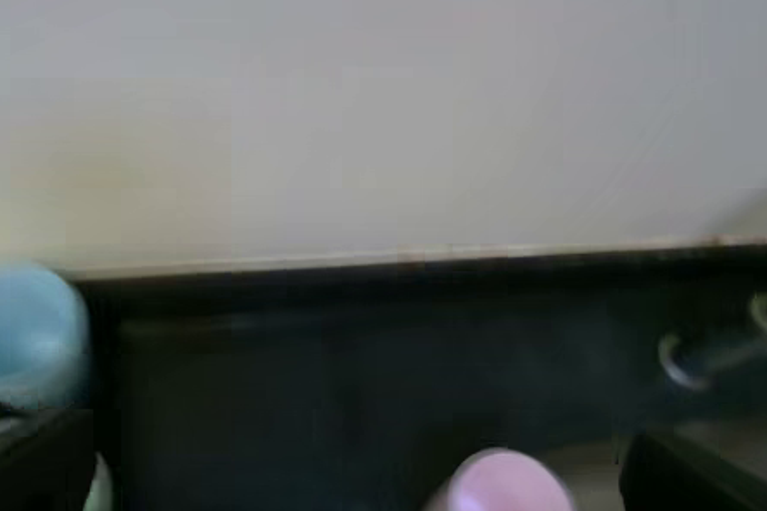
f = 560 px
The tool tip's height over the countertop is 11.8 inches.
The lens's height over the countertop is 15.7 inches.
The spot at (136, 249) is 3.6 inches above the countertop.
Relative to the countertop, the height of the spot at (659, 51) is 10.1 inches.
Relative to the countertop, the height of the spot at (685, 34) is 10.6 inches.
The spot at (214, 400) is 0.0 inches above the countertop.
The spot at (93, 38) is 9.4 inches above the countertop.
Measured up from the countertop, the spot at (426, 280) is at 1.6 inches.
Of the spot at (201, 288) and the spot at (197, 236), the spot at (197, 236) is higher.
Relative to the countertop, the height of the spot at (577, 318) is 0.0 inches.
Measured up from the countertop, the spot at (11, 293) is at 3.1 inches.
